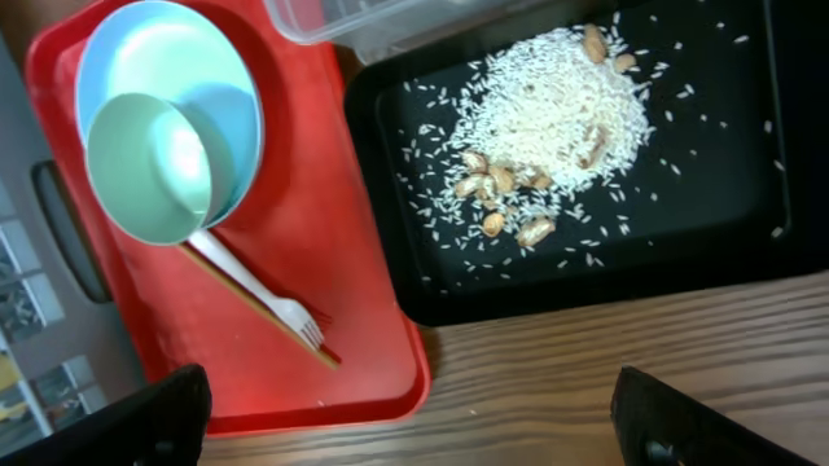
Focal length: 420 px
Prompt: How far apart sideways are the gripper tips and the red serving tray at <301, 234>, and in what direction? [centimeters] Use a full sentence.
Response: Measured sideways from the fingers, the position of the red serving tray at <301, 234> is 9.5 cm left.

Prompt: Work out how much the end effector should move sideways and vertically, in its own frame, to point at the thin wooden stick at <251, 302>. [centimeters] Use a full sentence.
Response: The alignment correction needed for the thin wooden stick at <251, 302> in gripper coordinates is 14.6 cm left and 14.6 cm down.

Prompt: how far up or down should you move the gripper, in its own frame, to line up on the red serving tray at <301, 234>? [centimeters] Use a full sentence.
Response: For the arm to point straight at the red serving tray at <301, 234>, its up/down shift in the gripper frame is 8.0 cm down.

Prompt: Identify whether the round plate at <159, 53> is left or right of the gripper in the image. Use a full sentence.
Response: The round plate at <159, 53> is positioned to the gripper's left.

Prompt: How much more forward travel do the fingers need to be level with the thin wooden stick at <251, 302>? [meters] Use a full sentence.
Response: In the gripper's forward direction, the gap from the tips to the thin wooden stick at <251, 302> measures 0.248 m.

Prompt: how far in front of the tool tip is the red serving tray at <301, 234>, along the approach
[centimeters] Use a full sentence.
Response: Only counting the approach direction, the red serving tray at <301, 234> is forward of the fingertip plane by 25.3 cm.

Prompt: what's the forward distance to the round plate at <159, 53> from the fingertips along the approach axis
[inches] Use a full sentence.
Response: For the fingertips to be even with the round plate at <159, 53>, the arm must advance 11.9 in.

